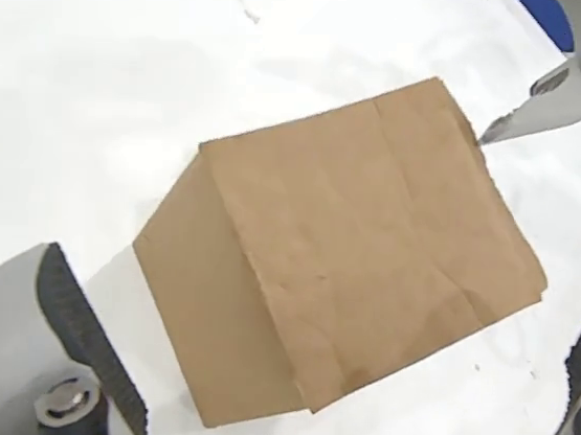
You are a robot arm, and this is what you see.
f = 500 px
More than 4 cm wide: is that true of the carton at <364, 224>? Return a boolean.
true
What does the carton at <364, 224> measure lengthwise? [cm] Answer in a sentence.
Measured along its longest side, the carton at <364, 224> is about 12.9 cm.
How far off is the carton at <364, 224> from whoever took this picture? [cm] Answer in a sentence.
The estimated depth of the carton at <364, 224> from the camera is 14.6 cm.
